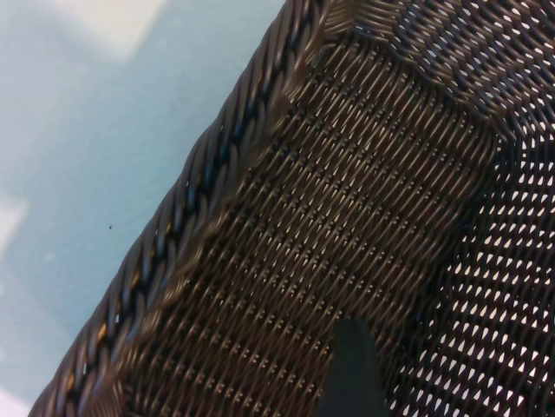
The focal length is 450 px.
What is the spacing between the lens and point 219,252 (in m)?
0.263

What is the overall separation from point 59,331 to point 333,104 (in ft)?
0.674

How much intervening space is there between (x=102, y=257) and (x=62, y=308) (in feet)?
0.114

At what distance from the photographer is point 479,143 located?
301 millimetres

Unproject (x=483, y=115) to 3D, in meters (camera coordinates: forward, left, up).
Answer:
(0.299, -0.133, 0.054)

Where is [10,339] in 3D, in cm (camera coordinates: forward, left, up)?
(24.6, 14.8, -7.7)

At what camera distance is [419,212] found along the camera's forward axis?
11.51 inches

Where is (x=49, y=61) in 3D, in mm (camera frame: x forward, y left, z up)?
(247, 128, 74)

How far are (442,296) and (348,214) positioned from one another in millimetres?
81

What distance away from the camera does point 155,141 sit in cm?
26.2

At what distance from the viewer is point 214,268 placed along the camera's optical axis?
26.3cm

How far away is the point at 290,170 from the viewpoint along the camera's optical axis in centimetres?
27.1

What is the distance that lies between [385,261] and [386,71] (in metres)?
0.121

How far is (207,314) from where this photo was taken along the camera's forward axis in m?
0.263

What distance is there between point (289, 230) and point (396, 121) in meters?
0.098

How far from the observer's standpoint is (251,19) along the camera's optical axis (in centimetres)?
27.3

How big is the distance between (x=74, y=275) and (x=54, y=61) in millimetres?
119

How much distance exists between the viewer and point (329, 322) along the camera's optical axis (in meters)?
0.280
